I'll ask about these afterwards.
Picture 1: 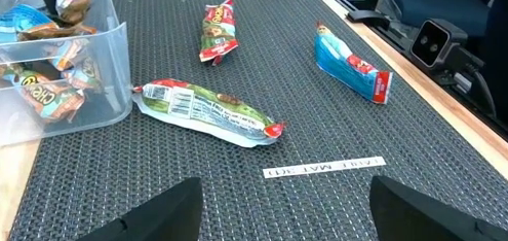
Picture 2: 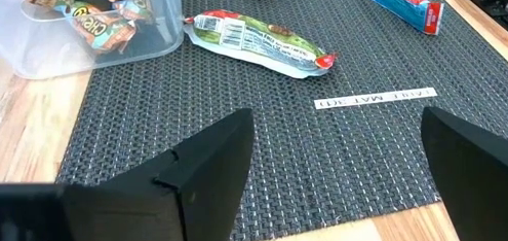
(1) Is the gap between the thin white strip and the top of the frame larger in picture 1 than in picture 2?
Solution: Yes
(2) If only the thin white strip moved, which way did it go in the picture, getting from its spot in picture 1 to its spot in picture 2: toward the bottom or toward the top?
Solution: Toward the top
